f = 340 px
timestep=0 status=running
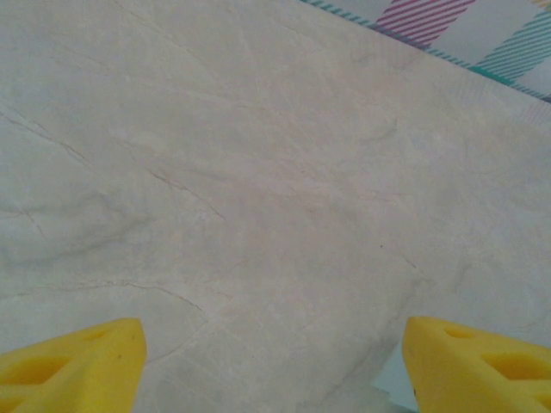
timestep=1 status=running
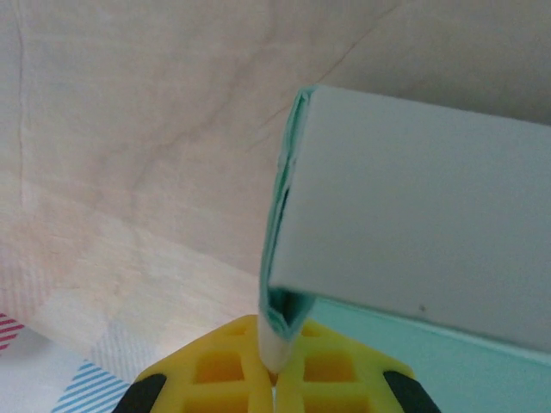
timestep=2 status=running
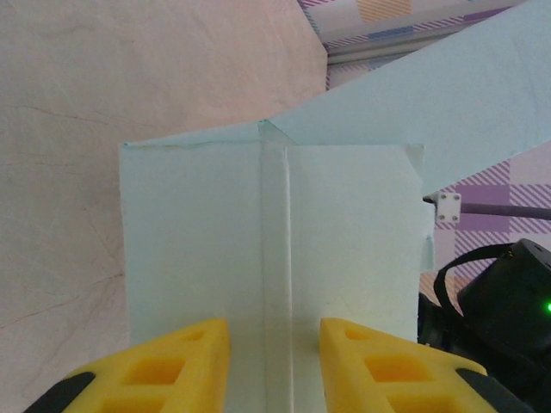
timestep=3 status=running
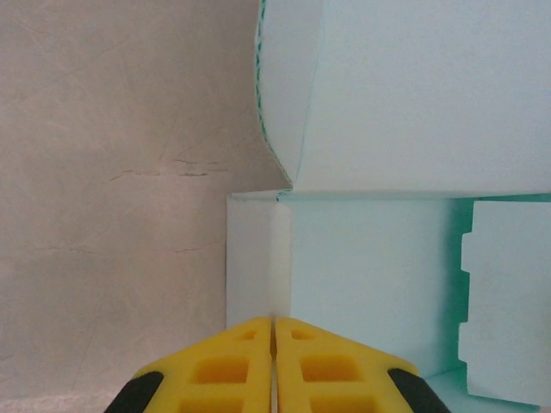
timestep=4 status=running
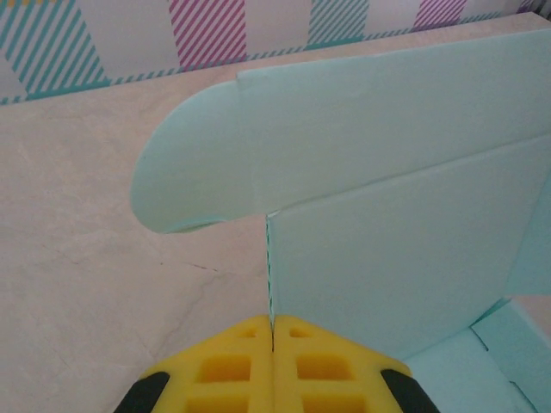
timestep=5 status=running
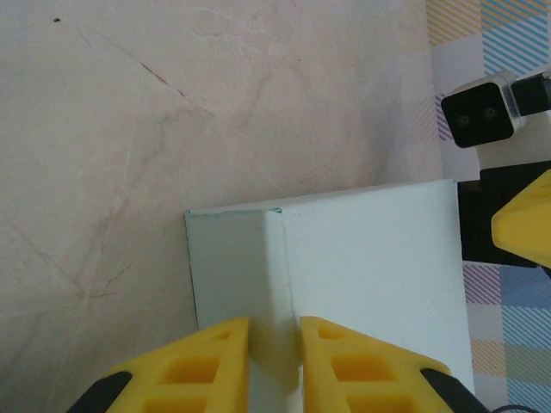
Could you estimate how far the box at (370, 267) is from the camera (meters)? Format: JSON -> {"value_m": 0.127}
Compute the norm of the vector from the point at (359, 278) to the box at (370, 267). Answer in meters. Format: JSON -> {"value_m": 0.009}
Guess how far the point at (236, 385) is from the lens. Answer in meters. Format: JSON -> {"value_m": 0.061}
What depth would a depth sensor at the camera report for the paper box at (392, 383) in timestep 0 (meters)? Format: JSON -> {"value_m": 0.206}
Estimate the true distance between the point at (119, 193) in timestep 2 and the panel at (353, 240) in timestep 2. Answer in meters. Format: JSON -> {"value_m": 0.207}
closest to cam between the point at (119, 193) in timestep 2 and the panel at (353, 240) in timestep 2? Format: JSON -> {"value": "panel at (353, 240) in timestep 2"}
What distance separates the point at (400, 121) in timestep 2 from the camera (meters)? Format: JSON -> {"value_m": 0.115}
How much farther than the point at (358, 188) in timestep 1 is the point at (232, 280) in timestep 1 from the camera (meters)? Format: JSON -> {"value_m": 0.099}
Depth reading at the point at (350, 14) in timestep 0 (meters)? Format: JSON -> {"value_m": 0.372}
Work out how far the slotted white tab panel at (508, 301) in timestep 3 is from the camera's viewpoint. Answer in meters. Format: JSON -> {"value_m": 0.150}
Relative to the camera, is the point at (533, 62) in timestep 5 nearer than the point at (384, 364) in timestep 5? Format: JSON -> {"value": false}
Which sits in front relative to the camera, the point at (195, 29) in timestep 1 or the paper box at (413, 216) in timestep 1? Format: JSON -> {"value": "paper box at (413, 216) in timestep 1"}
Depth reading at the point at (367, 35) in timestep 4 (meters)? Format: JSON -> {"value_m": 0.487}
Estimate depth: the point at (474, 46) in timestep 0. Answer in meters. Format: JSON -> {"value_m": 0.429}
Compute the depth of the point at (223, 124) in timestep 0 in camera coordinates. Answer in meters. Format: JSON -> {"value_m": 0.229}
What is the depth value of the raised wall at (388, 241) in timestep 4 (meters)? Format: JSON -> {"value_m": 0.129}
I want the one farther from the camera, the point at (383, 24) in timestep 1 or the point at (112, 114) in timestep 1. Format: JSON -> {"value": "point at (112, 114) in timestep 1"}
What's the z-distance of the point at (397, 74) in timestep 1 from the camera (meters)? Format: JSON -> {"value_m": 0.071}
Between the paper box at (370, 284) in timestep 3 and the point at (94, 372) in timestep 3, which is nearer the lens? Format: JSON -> {"value": "point at (94, 372) in timestep 3"}
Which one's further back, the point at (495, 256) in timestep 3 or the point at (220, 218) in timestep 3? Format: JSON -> {"value": "point at (495, 256) in timestep 3"}
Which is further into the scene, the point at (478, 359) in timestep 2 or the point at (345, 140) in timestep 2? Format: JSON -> {"value": "point at (478, 359) in timestep 2"}
